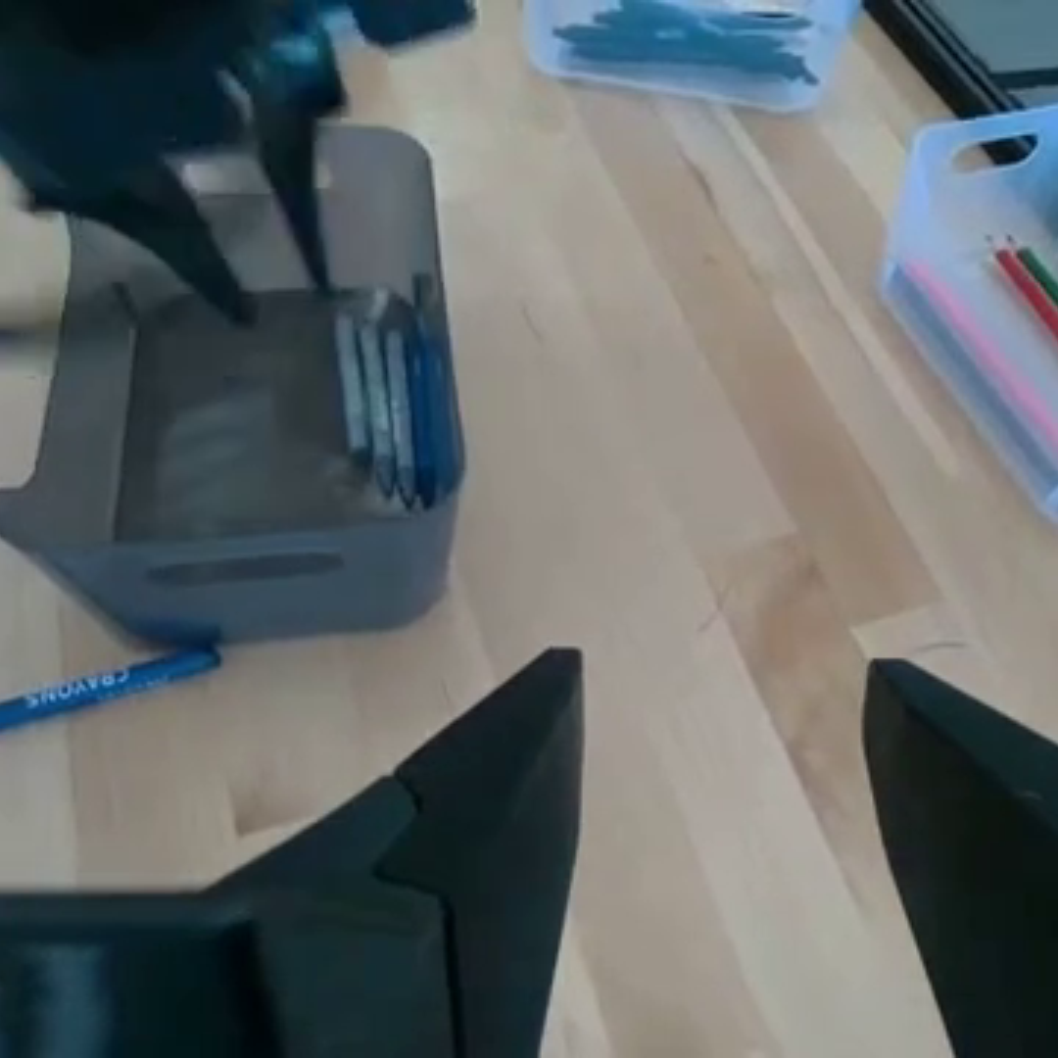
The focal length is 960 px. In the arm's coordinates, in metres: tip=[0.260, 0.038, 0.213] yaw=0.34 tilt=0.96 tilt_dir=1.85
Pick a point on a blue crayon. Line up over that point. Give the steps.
Blue crayon: pixel (92, 692)
Going straight down, the gripper lands at: (607, 991)
Gap right in the image ≈ -0.179 m
Gap up in the image ≈ 0.087 m
Image right, in the arm's axes = (cos(yaw), sin(yaw)) = (cos(0.34), sin(0.34)) = (0.943, 0.333)
Image up, in the arm's axes = (-sin(yaw), cos(yaw)) = (-0.333, 0.943)
Move = gap right · image right + gap up · image up = -0.179 · (0.943, 0.333) + 0.087 · (-0.333, 0.943) = (-0.198, 0.022) m
Target = tip + move = (0.260, 0.038) + (-0.198, 0.022) = (0.062, 0.060) m
Length of the move = √((-0.198)² + 0.022²) = 0.199 m
Lined up already (within 0.02 m)? 0.199 ≥ 0.02, so no
